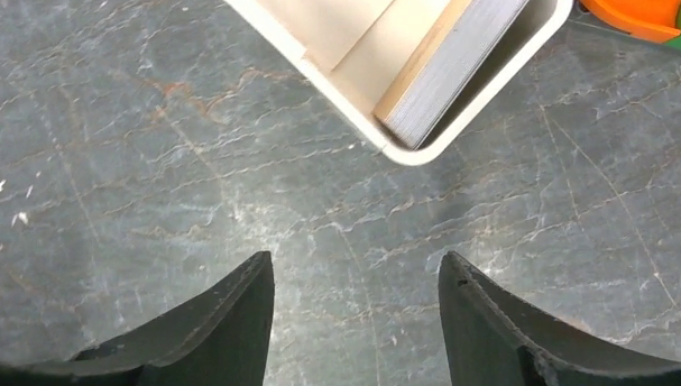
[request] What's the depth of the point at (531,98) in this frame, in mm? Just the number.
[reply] 248
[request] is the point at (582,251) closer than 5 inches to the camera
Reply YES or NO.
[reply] NO.
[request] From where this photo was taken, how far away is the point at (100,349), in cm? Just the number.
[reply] 7.9
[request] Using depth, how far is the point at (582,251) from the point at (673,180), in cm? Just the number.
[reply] 5.7
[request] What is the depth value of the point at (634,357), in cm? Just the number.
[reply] 7.2
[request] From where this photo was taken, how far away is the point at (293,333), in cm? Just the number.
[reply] 28.5
